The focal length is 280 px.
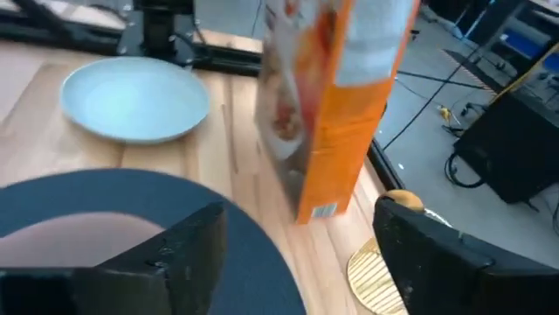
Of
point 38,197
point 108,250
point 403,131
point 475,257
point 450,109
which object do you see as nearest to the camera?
point 475,257

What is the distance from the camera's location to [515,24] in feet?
11.59

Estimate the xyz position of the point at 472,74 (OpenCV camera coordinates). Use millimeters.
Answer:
(2694, -1164, 3838)

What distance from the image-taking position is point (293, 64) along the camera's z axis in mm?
280

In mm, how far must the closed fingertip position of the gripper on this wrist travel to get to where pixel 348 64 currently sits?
150

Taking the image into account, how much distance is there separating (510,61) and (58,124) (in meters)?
4.86

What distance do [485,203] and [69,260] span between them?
237.7 centimetres

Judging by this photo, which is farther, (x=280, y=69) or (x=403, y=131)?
(x=403, y=131)

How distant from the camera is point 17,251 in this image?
0.21m

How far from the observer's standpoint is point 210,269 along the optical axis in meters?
0.09

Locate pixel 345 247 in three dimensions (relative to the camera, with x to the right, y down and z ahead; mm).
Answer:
(89, 113, 365)

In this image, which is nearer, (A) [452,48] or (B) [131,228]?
(B) [131,228]

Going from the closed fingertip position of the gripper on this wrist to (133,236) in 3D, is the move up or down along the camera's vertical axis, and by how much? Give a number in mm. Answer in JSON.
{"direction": "down", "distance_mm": 49}

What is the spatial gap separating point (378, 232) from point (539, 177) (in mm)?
2367

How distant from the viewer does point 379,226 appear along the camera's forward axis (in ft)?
0.33

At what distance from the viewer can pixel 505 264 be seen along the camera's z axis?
2.28 inches

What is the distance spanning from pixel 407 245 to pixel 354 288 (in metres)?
0.28

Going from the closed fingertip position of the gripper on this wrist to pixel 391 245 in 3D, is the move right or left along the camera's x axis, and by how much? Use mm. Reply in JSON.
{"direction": "right", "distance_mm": 27}

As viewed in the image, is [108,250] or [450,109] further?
[450,109]

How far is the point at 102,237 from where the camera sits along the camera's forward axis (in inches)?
9.42

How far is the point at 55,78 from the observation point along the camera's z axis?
1.377ft

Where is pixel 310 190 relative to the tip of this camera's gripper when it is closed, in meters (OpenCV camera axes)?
(0.025, 0.014, 0.195)

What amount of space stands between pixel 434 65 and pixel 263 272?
417.0 cm

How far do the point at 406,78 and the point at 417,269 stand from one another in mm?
3457

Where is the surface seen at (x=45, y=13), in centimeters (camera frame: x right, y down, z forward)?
(-35.5, -22.4, 42.9)

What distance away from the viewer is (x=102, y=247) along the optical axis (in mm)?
241

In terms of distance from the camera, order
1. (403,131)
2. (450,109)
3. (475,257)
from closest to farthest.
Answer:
1. (475,257)
2. (403,131)
3. (450,109)
